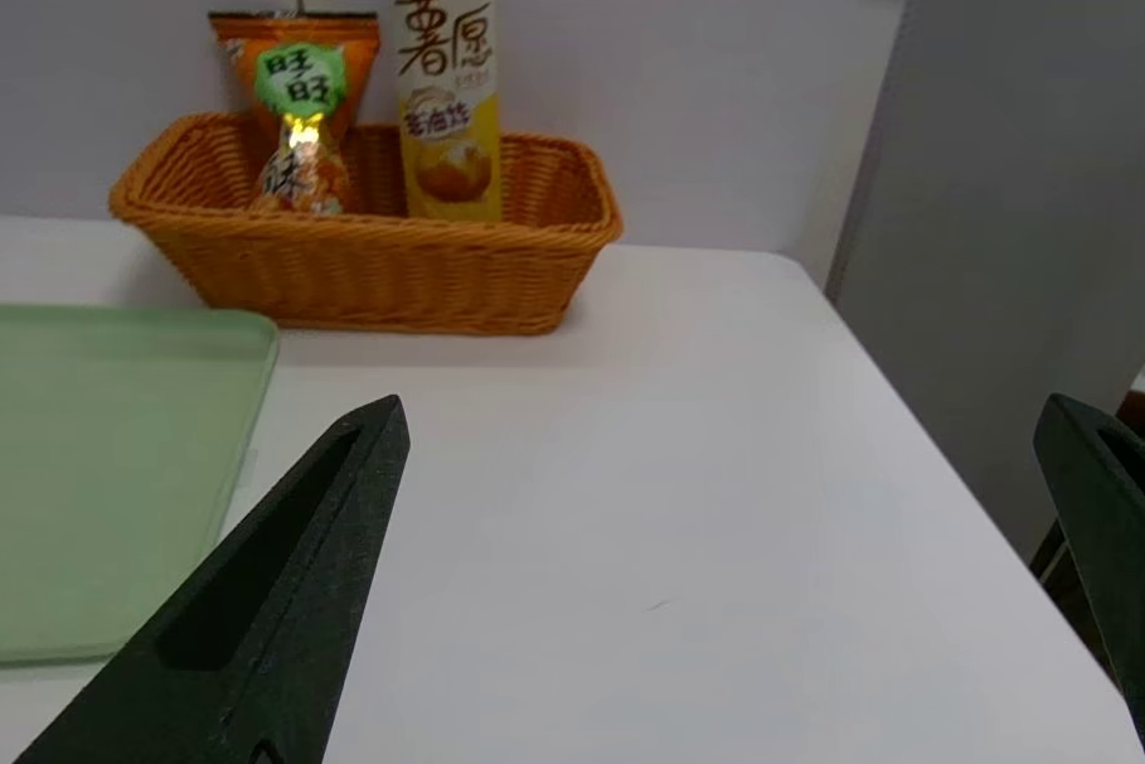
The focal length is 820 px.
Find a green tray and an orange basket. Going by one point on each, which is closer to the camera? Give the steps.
Green tray: at (44, 424), depth ≈ 41.4 cm
Orange basket: at (392, 272), depth ≈ 49.4 cm
Compare the depths: 41.4 < 49.4
Closer: green tray
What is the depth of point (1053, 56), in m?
0.678
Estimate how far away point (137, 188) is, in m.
0.459
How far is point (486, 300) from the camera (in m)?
0.522
